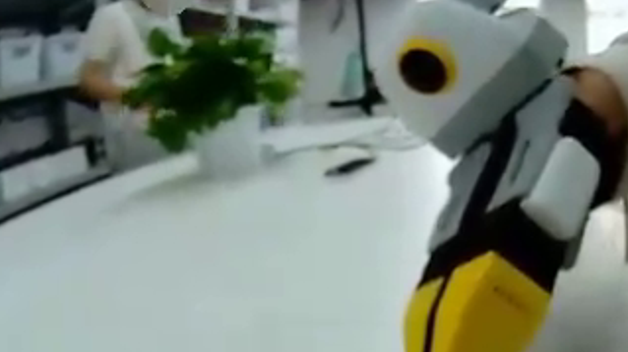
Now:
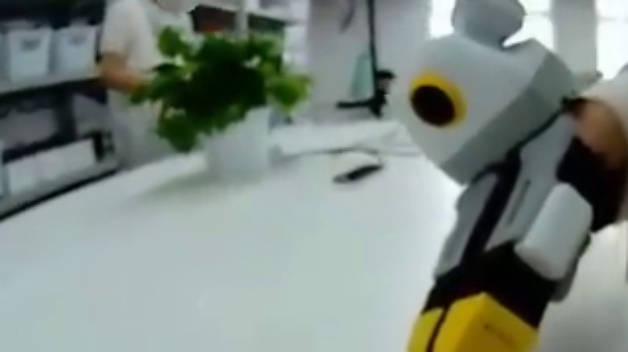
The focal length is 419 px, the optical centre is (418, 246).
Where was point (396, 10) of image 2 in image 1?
[386, 9]
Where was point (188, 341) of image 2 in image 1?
[177, 331]
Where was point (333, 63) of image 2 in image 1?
[324, 63]
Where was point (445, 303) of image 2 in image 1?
[446, 271]
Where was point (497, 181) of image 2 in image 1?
[492, 150]
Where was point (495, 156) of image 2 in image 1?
[489, 124]
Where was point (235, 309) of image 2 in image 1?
[225, 299]
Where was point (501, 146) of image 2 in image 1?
[495, 112]
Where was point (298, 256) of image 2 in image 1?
[289, 246]
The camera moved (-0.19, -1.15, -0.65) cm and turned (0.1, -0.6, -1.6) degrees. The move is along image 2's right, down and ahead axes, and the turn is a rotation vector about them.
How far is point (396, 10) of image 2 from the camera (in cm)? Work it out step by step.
Match in image 1: (386, 9)
Lens distortion: too large to triangulate
Depth ≈ 478.4 cm
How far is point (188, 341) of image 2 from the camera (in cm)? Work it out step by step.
Match in image 1: (177, 331)
Lens distortion: too large to triangulate
Depth ≈ 23.8 cm
